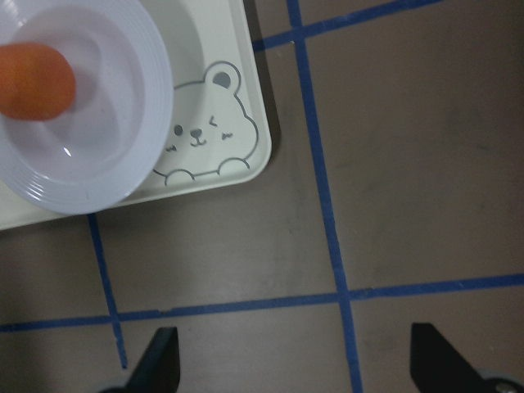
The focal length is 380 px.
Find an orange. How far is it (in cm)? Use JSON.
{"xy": [33, 83], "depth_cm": 32.3}
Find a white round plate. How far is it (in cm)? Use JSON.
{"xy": [115, 147], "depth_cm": 37.2}
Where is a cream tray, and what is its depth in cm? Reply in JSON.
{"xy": [229, 97], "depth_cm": 35.3}
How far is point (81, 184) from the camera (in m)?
0.367
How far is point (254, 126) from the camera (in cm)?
35.1
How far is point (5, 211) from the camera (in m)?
0.407
